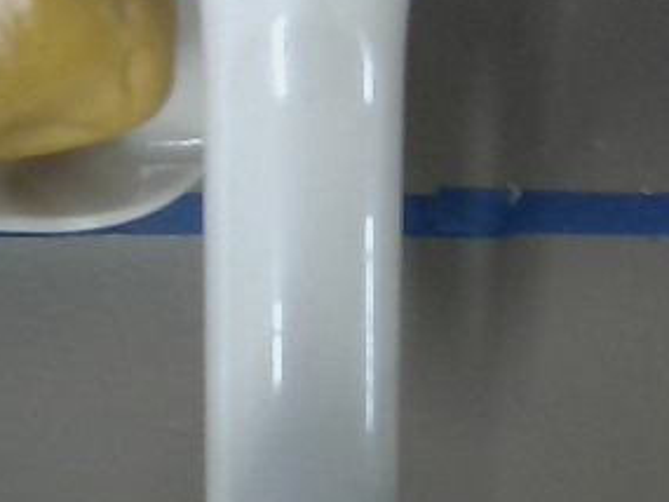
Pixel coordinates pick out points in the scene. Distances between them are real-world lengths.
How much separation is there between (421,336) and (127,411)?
71mm

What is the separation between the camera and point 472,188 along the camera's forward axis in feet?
0.763

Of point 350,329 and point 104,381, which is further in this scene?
point 104,381

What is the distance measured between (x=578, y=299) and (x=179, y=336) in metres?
0.089

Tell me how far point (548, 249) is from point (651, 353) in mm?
37

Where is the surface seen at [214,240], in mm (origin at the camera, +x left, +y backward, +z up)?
(14, -126, 1)

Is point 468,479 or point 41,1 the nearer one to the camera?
point 41,1

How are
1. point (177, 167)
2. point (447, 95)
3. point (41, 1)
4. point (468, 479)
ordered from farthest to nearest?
1. point (468, 479)
2. point (447, 95)
3. point (177, 167)
4. point (41, 1)

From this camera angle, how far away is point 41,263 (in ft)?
0.776

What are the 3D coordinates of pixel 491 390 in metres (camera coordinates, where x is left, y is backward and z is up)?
(-0.036, -0.257, -0.032)

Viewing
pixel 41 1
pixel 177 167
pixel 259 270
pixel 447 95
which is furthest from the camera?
pixel 447 95

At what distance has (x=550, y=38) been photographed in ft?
0.715

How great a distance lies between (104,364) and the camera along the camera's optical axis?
0.250 m

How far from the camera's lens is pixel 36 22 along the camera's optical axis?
0.155 metres

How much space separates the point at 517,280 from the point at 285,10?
0.139 m

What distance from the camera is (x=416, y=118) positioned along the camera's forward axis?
8.84 inches

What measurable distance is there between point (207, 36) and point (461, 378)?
0.149m

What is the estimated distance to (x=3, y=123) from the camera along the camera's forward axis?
0.547 ft

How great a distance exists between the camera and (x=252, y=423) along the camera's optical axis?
0.127m

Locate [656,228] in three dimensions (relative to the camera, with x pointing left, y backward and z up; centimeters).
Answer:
(-6.8, -23.9, 0.5)

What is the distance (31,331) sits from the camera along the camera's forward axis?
24.5 centimetres

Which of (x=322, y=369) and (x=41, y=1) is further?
(x=41, y=1)
